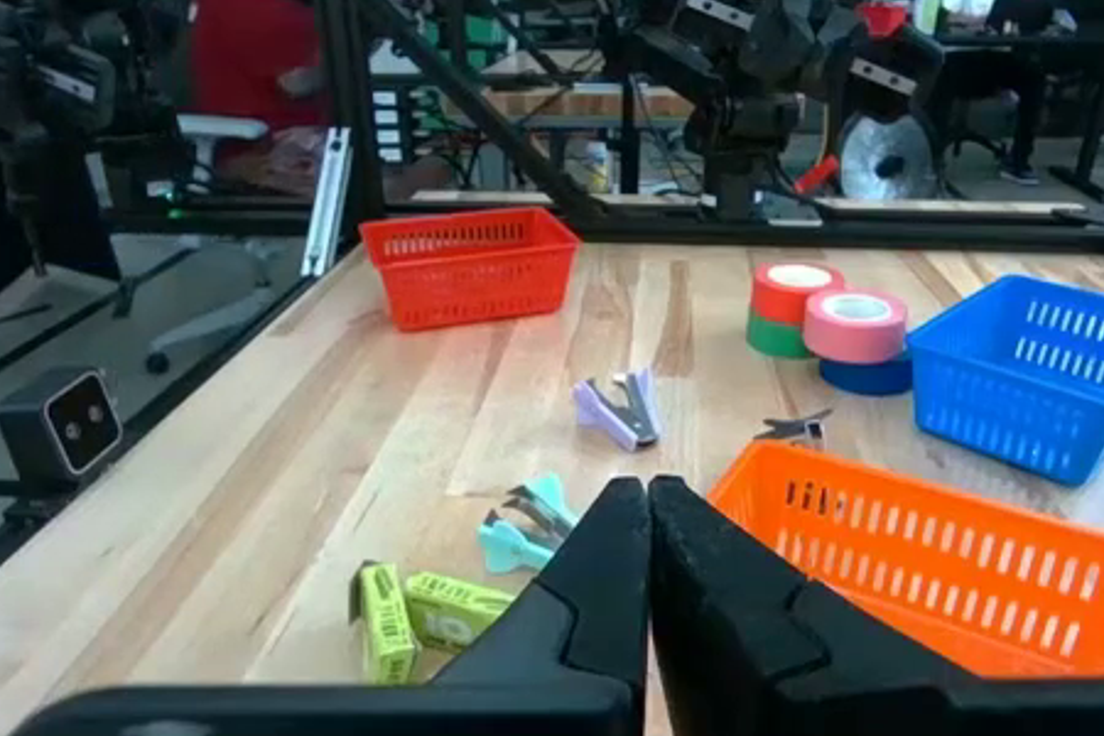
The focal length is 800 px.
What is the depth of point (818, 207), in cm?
79.0
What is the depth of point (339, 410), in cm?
48.6
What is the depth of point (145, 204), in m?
0.826
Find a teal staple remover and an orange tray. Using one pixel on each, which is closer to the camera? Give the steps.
Teal staple remover: pixel (521, 548), depth ≈ 34.9 cm
Orange tray: pixel (1026, 594), depth ≈ 29.8 cm
Depths: 29.8 < 34.9
Closer to the camera: orange tray
